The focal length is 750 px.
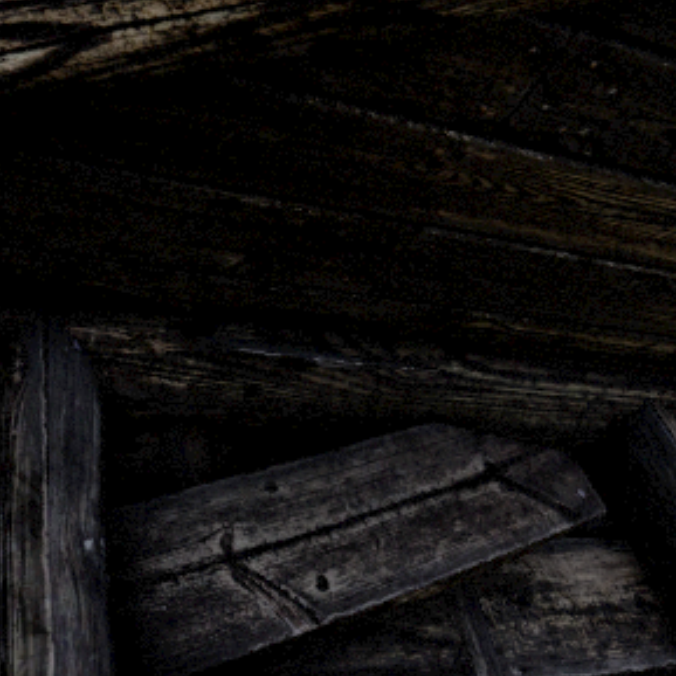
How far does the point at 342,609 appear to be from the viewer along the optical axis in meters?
1.95

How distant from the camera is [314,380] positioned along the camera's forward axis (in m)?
2.26

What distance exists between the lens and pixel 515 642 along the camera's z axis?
2360 mm

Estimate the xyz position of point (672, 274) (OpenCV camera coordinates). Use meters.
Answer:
(1.00, -0.22, 2.53)

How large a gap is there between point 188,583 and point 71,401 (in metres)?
0.52

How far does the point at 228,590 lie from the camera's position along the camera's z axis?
186 centimetres

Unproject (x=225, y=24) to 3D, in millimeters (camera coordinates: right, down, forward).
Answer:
(-193, -530, 1195)

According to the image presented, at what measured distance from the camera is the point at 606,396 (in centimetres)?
292

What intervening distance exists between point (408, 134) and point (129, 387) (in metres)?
0.97

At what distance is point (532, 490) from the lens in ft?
7.62

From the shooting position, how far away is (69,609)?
154 centimetres

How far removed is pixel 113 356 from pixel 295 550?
0.68 meters

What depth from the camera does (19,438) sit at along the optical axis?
5.45 feet

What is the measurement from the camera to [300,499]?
2051mm

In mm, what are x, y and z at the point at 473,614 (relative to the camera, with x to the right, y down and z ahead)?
(349, 759, 2313)

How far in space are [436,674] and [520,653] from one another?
309mm

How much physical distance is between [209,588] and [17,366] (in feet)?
2.32
